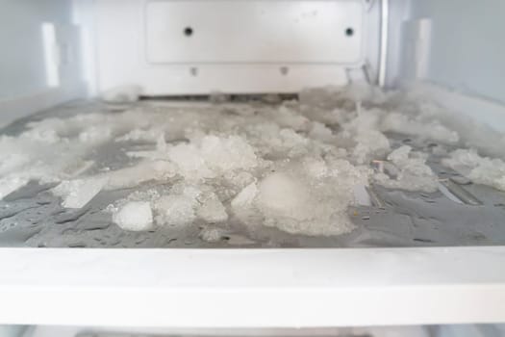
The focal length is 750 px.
1. depth of the frosted ice patch at <408, 171>
Use cm. Just the number.
66.7
2. What's the depth to the ice chunk at <418, 127>? Use cm. Just the number.
82.4
3. Not the pixel distance, the real one: how far is the frosted ice patch at <408, 171> from the ice chunk at <418, 127>? Use cm. Just the number.
16.9
4. What distance is the point at <239, 216> from the camera at? Use cm. Just the number.
57.1
